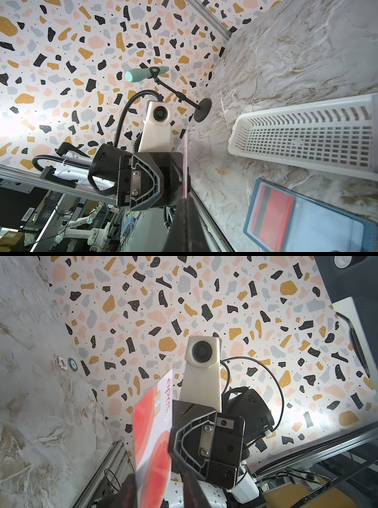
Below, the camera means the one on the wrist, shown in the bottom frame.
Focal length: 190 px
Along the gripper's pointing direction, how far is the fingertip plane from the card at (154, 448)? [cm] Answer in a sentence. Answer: Depth-wise, along the approach, the card at (154, 448) lies in front of the fingers by 1.5 cm.
